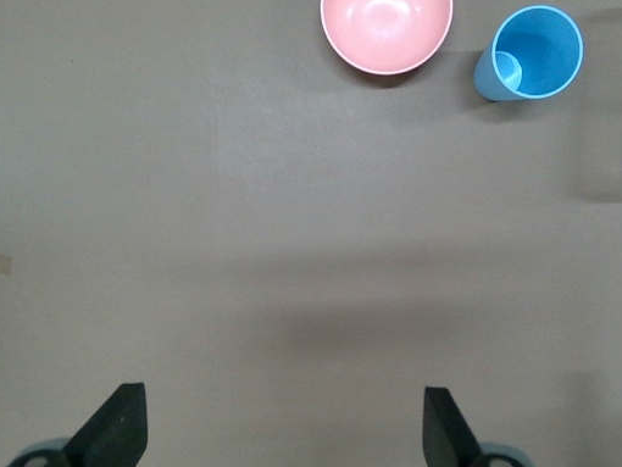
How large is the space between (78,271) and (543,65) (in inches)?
22.82

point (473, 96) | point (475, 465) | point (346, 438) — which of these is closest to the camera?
point (475, 465)

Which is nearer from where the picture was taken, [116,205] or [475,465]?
[475,465]

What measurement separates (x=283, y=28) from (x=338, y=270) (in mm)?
287

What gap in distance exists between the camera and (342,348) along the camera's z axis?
577mm

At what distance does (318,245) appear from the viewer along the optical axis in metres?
0.563

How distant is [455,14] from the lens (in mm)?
524

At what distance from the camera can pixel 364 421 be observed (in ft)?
1.927

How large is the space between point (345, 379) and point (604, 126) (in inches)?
16.79

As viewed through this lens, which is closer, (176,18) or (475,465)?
(475,465)

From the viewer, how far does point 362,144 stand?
546 millimetres

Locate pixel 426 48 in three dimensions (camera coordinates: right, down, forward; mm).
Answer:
(122, -196, 490)

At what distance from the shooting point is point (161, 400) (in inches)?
23.46

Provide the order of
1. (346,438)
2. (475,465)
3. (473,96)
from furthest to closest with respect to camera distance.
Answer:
(346,438) > (473,96) > (475,465)

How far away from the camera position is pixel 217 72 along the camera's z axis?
1.784ft

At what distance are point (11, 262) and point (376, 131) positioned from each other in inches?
18.54

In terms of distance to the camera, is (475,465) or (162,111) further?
(162,111)

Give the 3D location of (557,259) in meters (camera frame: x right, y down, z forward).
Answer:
(0.293, 0.030, 0.552)

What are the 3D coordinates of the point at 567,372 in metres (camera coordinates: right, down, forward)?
(0.313, 0.169, 0.568)

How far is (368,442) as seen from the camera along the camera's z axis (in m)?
0.590

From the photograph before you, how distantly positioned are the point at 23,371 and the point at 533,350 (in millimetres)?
633

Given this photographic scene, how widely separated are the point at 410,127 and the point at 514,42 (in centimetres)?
13.9

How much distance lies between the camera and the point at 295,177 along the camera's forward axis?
554 millimetres
